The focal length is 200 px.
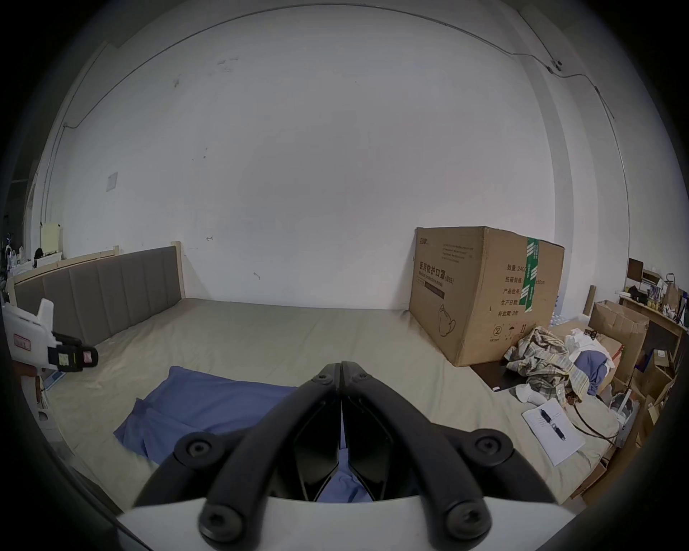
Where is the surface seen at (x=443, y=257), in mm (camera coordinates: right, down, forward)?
(422, -82, 806)

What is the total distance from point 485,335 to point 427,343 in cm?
25.9

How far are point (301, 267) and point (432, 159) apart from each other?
3.351 ft

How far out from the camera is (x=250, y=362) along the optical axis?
603 mm

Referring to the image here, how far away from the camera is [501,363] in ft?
1.965

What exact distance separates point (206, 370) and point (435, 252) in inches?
40.55

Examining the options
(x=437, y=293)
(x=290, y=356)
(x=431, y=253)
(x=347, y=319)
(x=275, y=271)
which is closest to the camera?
(x=290, y=356)

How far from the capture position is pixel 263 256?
3.689 feet

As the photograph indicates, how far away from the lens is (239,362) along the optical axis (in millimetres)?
590

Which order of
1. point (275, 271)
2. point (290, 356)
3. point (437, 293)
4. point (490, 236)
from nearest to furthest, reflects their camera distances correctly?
point (490, 236)
point (290, 356)
point (437, 293)
point (275, 271)

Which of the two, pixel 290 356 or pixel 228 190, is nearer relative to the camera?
pixel 290 356

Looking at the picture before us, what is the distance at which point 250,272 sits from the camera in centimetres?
114.0

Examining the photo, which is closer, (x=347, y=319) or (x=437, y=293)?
(x=437, y=293)

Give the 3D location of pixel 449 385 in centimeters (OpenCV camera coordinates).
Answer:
(32.6, 34.1, 52.2)

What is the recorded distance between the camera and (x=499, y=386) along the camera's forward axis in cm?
47.5

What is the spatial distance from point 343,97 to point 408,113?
41.6cm

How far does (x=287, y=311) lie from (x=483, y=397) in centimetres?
97.9

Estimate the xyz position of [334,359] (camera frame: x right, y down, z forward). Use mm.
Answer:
(-34, 287, 668)

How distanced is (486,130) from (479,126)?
0.198ft

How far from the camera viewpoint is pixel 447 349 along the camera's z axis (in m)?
0.698

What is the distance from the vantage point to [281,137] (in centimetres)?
98.0

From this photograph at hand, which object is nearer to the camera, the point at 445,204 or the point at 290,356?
the point at 290,356

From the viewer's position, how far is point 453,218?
43.79 inches
